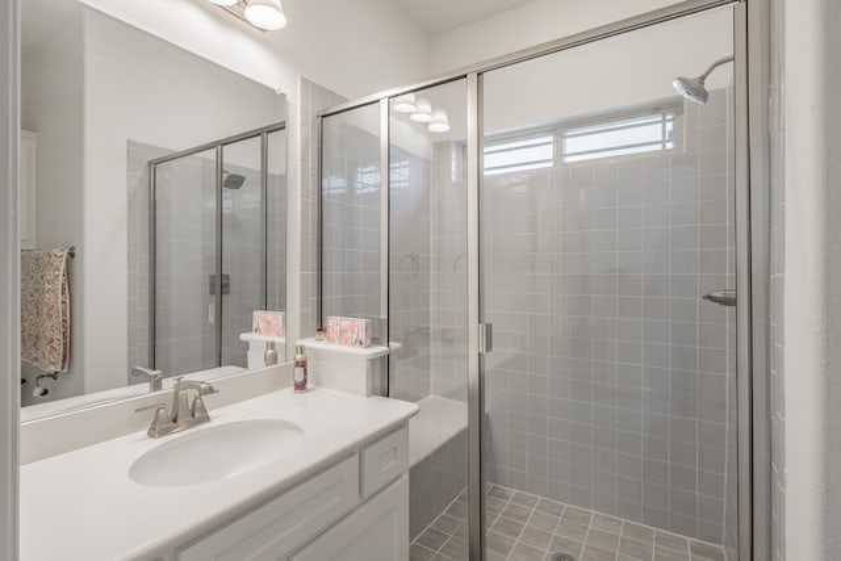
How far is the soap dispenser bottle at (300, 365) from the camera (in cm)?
160.3
